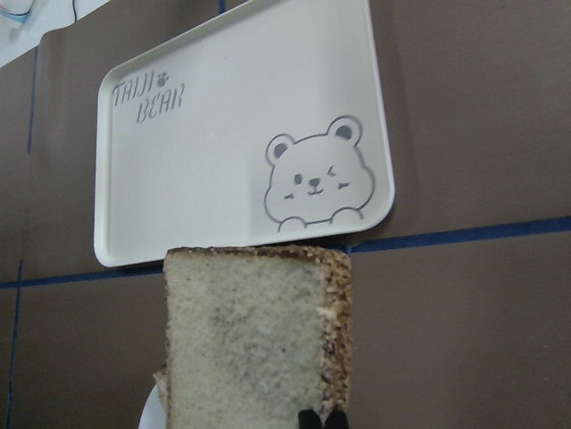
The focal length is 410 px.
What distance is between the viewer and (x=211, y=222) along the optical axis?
0.438m

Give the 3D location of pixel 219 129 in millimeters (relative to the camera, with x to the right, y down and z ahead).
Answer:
(-74, -92, 454)

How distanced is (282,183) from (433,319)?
181mm

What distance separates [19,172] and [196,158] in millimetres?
379

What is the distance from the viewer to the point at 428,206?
330 mm

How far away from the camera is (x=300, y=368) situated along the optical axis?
0.470 ft

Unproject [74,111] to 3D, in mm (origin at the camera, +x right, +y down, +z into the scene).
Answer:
(-311, -149, 605)

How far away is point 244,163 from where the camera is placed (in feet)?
1.408

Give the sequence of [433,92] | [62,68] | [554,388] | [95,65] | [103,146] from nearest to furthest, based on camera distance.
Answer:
[554,388], [433,92], [103,146], [95,65], [62,68]

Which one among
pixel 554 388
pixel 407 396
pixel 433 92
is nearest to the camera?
pixel 554 388

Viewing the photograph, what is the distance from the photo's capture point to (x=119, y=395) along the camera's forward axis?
467 millimetres

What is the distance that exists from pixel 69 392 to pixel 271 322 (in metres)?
0.486

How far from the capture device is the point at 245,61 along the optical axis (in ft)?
1.477

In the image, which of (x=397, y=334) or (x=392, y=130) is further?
(x=392, y=130)

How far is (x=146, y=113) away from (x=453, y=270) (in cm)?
40.4

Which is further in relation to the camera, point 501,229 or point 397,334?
point 397,334

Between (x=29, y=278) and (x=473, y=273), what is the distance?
1.927ft

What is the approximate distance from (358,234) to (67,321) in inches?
16.14

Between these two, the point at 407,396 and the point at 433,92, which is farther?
the point at 433,92

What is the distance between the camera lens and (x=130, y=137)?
20.82 inches

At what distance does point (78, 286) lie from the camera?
536mm

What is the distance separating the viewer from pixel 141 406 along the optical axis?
0.448 m

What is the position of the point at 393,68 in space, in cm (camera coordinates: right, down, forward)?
(9.4, -12.7, 36.3)
